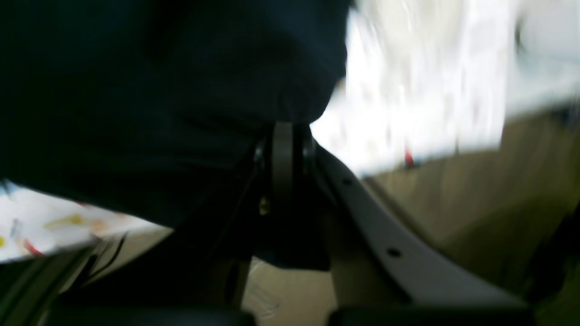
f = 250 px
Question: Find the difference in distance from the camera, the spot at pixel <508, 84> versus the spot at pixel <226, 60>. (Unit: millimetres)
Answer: 67

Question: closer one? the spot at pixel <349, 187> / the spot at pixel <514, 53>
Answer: spot at pixel <349, 187>

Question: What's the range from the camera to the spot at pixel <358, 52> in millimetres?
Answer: 192

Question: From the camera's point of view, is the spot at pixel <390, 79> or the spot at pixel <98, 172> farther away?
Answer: spot at pixel <390, 79>

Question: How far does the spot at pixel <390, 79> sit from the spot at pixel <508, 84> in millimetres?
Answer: 117

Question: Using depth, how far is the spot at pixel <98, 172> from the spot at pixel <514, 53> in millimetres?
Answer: 344

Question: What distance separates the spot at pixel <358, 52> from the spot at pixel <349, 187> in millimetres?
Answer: 150

